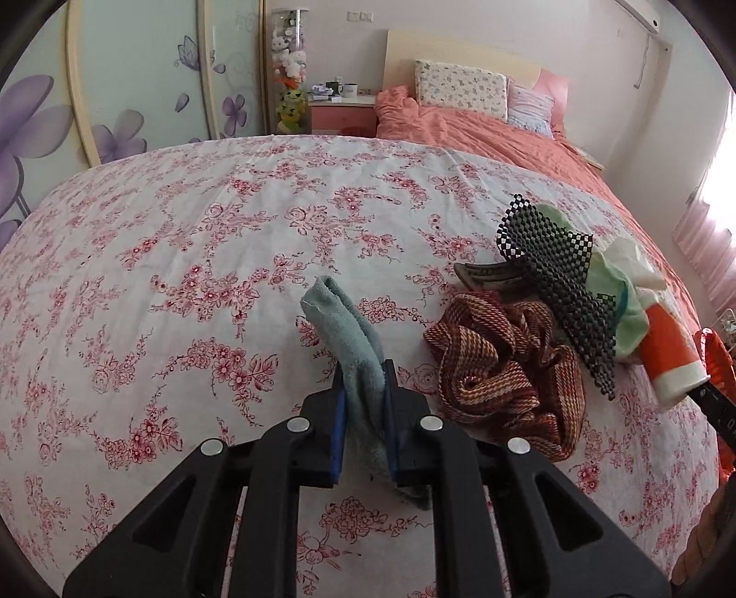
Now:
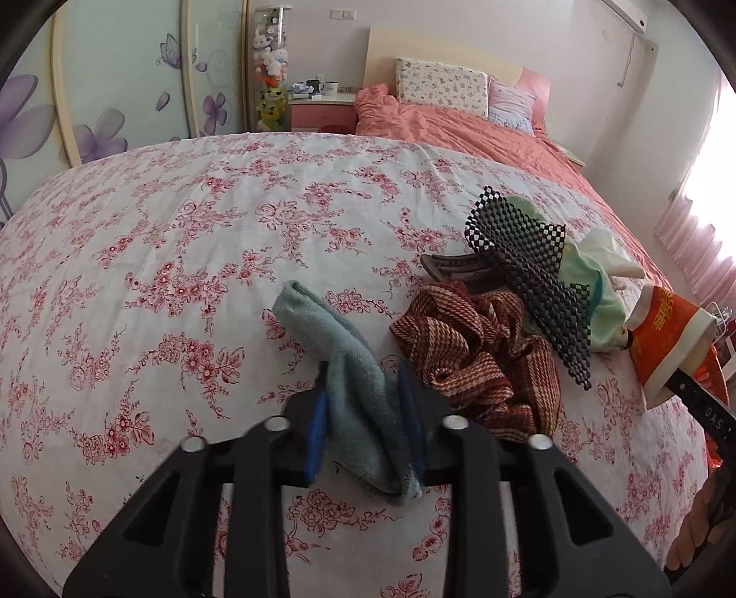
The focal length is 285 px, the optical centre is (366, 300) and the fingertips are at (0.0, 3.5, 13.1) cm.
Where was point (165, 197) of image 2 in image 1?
[190, 199]
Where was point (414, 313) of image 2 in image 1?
[448, 322]
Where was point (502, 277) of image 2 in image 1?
[533, 286]
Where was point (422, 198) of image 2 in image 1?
[451, 204]
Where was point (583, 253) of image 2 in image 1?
[610, 263]
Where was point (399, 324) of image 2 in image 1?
[432, 331]
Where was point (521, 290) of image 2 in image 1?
[552, 300]
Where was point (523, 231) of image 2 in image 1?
[552, 240]
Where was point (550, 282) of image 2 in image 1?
[579, 292]
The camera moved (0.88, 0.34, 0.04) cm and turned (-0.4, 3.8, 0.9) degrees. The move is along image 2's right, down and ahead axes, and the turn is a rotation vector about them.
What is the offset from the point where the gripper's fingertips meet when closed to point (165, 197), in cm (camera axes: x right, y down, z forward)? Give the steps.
Match in image 1: (190, 199)
Lens distortion: too large to triangulate
Depth by eye ≈ 21.6 cm
Right of the camera ≈ -19.9 cm
Down from the camera ≈ -10.1 cm
From the fingertips = (right, down, depth) − fingertips = (-19.9, -10.1, 21.6) − (0.0, 3.5, 13.1) = (-19.9, -13.6, 8.5) cm
If I closed now, would that point be between the fingertips? no
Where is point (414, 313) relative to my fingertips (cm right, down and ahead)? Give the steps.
Match in image 1: (448, 322)
Lens distortion: too large to triangulate
Depth by eye ≈ 14.0 cm
Right of the camera = (x − centre x) × depth / focal length = (414 − 366) × 14.0 / 285 = 2.4 cm
Down from the camera = (y − centre y) × depth / focal length = (313 − 300) × 14.0 / 285 = 0.6 cm
From the fingertips = (right, down, depth) − fingertips = (2.4, 0.6, 14.0) − (0.0, 3.5, 13.1) = (2.4, -2.9, 0.9) cm
If I closed now, would that point be between the fingertips? no
